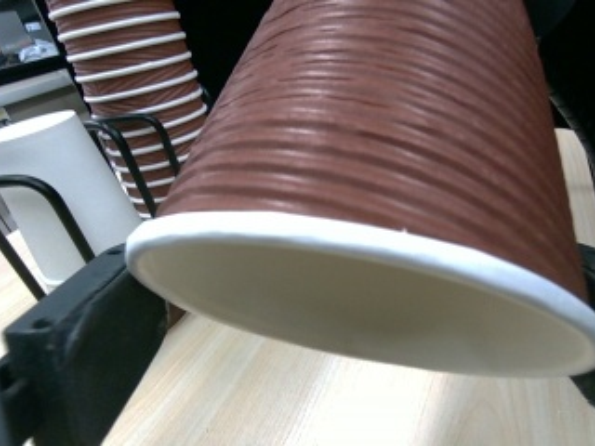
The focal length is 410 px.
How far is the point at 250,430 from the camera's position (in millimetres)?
203

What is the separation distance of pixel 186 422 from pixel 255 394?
1.50 inches

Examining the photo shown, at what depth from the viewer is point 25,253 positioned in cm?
43.2

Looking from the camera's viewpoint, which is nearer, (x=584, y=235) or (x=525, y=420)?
(x=525, y=420)

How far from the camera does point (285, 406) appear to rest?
210 millimetres

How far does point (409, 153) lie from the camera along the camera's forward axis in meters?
0.05

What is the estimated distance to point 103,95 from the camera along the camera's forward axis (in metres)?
0.29

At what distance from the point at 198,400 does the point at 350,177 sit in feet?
0.69

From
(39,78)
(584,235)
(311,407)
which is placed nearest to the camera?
(311,407)

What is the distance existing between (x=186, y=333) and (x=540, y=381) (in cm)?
20.9

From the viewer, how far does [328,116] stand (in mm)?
57

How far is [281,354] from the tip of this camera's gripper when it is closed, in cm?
14.8

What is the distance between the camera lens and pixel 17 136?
0.22 metres

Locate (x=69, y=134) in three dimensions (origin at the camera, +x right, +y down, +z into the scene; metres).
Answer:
(-0.131, -0.051, 0.236)

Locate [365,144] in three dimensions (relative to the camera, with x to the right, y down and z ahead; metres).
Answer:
(0.009, -0.011, 0.055)

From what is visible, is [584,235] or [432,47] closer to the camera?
[432,47]

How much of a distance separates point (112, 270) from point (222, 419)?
16.4 centimetres

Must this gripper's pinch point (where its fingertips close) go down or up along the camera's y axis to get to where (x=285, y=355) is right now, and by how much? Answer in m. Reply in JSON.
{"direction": "down", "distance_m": 0.071}

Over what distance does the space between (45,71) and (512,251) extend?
1.54 m

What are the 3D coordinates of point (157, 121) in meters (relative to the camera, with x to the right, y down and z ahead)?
(-0.100, -0.072, 0.292)

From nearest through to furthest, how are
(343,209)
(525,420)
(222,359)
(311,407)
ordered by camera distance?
(343,209) → (525,420) → (311,407) → (222,359)

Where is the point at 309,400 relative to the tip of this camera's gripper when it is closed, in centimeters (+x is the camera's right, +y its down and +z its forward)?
(-0.7, 8.5, 9.7)

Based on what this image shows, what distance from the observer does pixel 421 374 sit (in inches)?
8.19

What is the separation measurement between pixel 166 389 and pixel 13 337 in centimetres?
19.5

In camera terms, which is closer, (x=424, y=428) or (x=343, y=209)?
(x=343, y=209)

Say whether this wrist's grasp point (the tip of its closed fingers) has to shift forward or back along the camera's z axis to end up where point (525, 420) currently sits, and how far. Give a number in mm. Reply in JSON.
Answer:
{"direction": "forward", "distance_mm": 63}

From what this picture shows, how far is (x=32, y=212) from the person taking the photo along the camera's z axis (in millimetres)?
233
